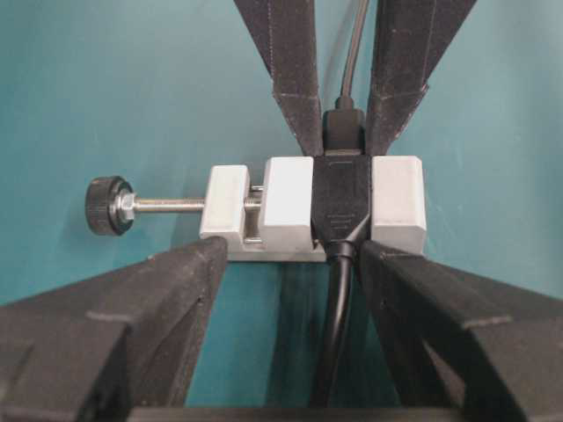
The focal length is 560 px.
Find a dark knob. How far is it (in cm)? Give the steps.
Location: (104, 220)
Opposite edges: (109, 177), (109, 235)
Span in the image = 235 − 177 = 58 px
Real span ≈ 1.8 cm
Distance from the camera = focal length × real span / span in the image = 560 × 1.8 / 58 = 17.4 cm
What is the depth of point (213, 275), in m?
0.146
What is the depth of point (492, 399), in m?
0.085
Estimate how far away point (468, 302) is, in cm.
10.0
